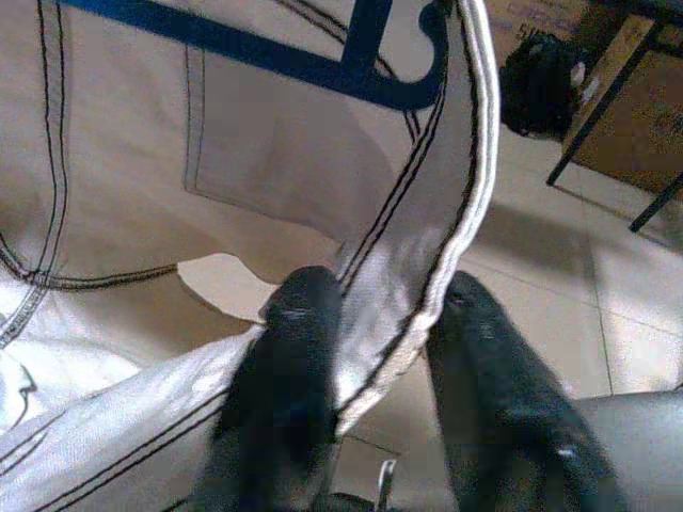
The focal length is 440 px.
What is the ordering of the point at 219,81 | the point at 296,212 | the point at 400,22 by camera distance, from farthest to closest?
the point at 296,212 → the point at 219,81 → the point at 400,22

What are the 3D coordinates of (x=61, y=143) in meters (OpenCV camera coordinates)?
(-0.127, -0.050, 0.193)

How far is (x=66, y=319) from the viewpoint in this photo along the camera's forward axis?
0.841 ft

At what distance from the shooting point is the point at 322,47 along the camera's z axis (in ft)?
0.425

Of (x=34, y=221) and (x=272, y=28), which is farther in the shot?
(x=34, y=221)

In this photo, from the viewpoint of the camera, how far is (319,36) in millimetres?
131

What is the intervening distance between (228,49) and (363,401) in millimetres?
115

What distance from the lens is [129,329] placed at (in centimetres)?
26.3

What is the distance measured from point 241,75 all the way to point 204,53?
1.4 cm

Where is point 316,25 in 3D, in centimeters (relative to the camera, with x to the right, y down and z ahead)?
(-0.9, -7.0, 13.2)

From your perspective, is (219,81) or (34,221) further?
(34,221)

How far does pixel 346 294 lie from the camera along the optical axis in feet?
0.291

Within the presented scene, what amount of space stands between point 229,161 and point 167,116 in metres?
0.029

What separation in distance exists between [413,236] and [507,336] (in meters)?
0.031

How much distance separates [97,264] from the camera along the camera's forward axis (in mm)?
254

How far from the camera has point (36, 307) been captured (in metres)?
0.249

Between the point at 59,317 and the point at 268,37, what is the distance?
21.5 centimetres

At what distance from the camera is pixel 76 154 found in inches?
7.81

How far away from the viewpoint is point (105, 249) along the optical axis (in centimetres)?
24.8

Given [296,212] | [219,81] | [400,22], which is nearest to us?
[400,22]

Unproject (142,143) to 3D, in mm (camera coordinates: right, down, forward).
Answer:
(-87, -48, 184)

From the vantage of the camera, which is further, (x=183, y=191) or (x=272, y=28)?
(x=183, y=191)

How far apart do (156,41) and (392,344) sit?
0.422 ft
